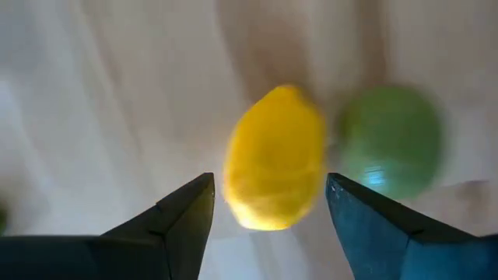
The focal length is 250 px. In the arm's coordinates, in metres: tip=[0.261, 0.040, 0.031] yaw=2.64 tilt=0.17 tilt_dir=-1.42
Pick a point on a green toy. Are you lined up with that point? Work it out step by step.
Green toy: at (391, 140)
Spot straight below the gripper: (273, 186)
Gap right in the picture ≈ 0.048 m
Gap up in the picture ≈ 0.021 m
Picture right, in the arm's axes = (cos(yaw), sin(yaw)) = (cos(2.64), sin(2.64)) = (-0.877, 0.481)
Picture up, in the arm's axes = (-sin(yaw), cos(yaw)) = (-0.481, -0.877)
Move = gap right × picture right + gap up × picture up = 0.048 × (-0.877, 0.481) + 0.021 × (-0.481, -0.877) = (-0.052, 0.005) m
New position = tip + move = (0.261, 0.040) + (-0.052, 0.005) = (0.209, 0.045) m
Length of the move = √((-0.052)² + 0.005²) = 0.052 m
Lined up (within 0.02 m)? 0.052 ≥ 0.02, so no
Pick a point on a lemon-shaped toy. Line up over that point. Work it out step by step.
Lemon-shaped toy: at (275, 158)
Spot straight below the gripper: (273, 186)
Gap right in the picture ≈ 0.000 m
Gap up in the picture ≈ 0.013 m
Picture right, in the arm's axes = (cos(yaw), sin(yaw)) = (cos(2.64), sin(2.64)) = (-0.877, 0.481)
Picture up, in the arm's axes = (-sin(yaw), cos(yaw)) = (-0.481, -0.877)
Move = gap right × picture right + gap up × picture up = 0.000 × (-0.877, 0.481) + 0.013 × (-0.481, -0.877) = (-0.006, -0.011) m
New position = tip + move = (0.261, 0.040) + (-0.006, -0.011) = (0.255, 0.029) m
Length of the move = √((-0.006)² + (-0.011)²) = 0.013 m
Lined up before the move (within 0.02 m)? 0.013 < 0.02, so yes
